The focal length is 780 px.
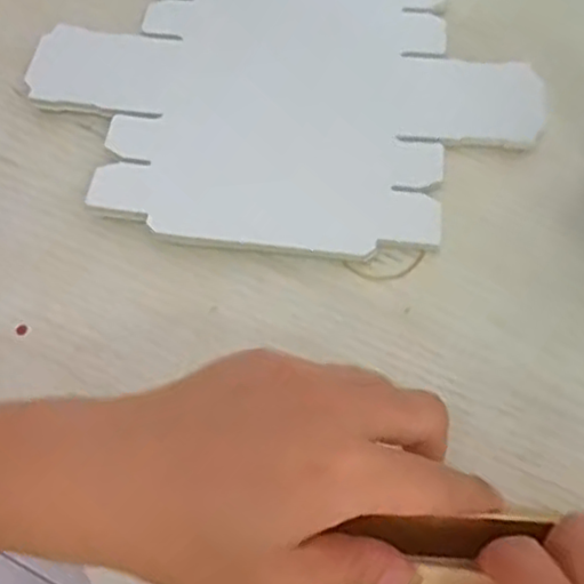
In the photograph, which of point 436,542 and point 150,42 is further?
point 150,42

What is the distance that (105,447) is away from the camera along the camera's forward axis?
0.23 metres

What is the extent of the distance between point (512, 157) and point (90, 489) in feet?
0.80

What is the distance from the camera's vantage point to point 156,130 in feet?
1.22

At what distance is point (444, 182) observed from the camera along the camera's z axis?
0.36 m

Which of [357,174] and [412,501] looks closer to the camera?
[412,501]

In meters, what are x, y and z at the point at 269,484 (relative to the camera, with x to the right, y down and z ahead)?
(-0.006, 0.055, 0.224)

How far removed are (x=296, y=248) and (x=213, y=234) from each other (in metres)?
0.04

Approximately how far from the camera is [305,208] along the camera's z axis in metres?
0.35

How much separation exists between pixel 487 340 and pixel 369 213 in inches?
3.03

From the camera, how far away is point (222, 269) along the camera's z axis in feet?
1.12

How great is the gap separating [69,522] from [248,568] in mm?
52

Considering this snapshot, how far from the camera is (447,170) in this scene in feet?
1.19

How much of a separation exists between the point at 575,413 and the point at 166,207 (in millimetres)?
194

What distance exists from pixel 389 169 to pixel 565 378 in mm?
122

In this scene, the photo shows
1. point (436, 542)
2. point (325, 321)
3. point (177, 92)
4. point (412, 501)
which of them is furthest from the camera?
point (177, 92)

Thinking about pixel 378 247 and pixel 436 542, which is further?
pixel 378 247

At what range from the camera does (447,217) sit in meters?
0.35

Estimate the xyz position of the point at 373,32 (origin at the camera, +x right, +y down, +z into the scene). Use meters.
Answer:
(0.042, -0.133, 0.396)

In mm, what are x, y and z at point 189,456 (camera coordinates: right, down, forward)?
(-29, 47, 224)

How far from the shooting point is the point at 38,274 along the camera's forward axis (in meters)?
0.34

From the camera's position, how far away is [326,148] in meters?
0.37

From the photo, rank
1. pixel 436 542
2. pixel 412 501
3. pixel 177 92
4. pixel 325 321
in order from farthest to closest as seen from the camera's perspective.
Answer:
1. pixel 177 92
2. pixel 325 321
3. pixel 436 542
4. pixel 412 501
